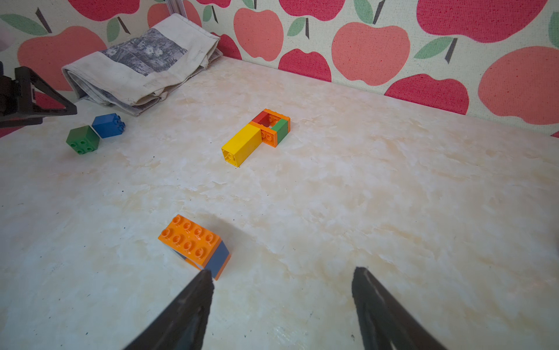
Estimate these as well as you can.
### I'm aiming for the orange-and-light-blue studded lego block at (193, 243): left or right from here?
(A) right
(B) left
B

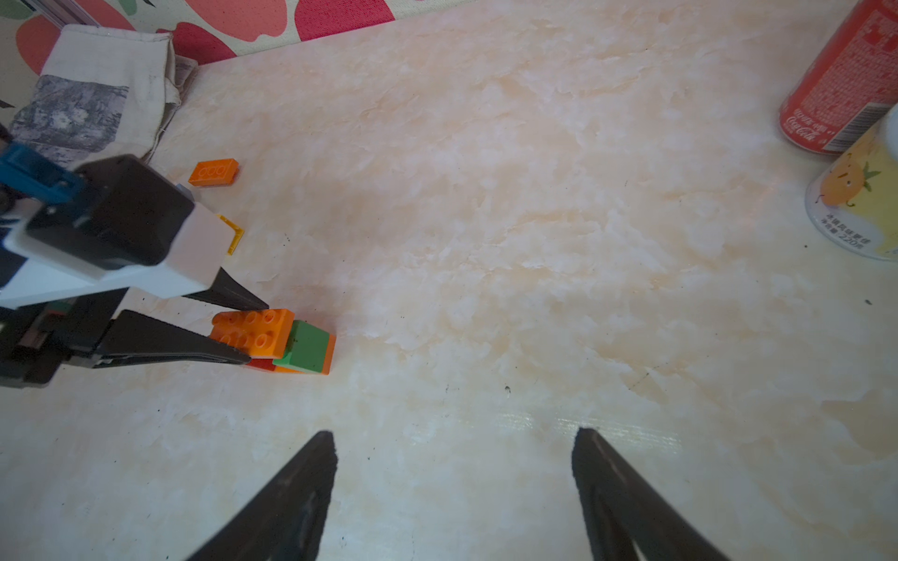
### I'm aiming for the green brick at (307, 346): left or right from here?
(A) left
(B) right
A

